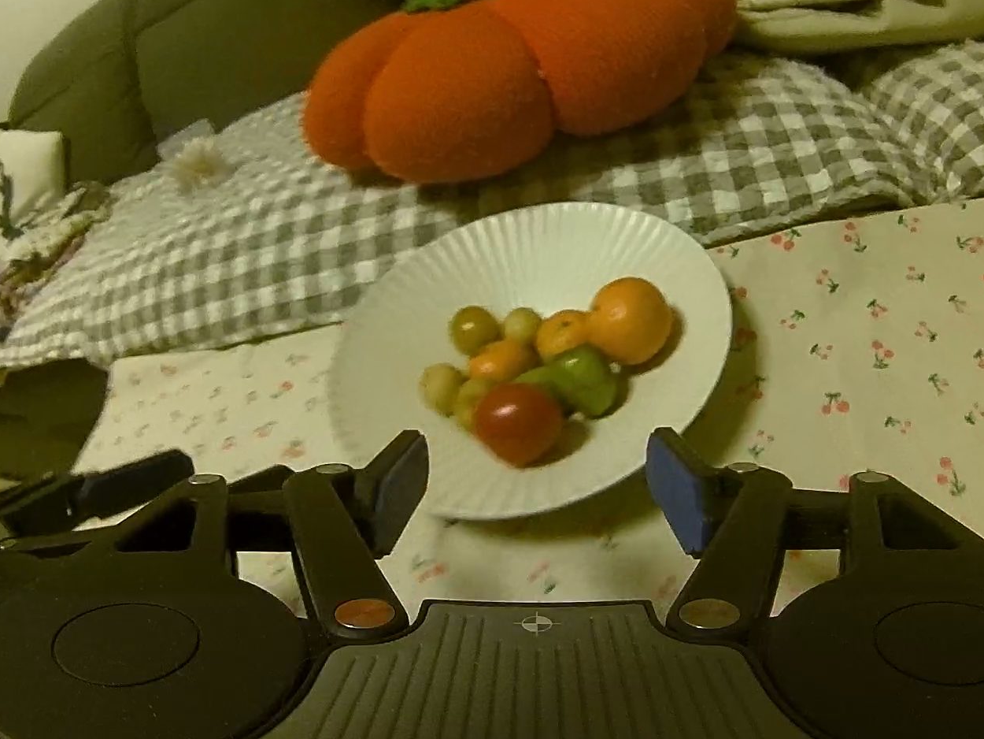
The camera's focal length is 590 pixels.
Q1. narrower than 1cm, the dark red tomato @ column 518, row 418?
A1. No

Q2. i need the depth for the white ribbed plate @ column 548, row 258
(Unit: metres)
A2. It's 0.350m away.

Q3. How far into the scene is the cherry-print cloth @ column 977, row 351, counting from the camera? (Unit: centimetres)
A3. It's about 23.0cm away.

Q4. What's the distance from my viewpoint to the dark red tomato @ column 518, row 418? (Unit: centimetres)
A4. It's about 24.0cm away.

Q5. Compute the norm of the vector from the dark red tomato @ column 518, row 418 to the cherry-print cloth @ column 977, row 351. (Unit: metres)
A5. My estimate is 0.226m.

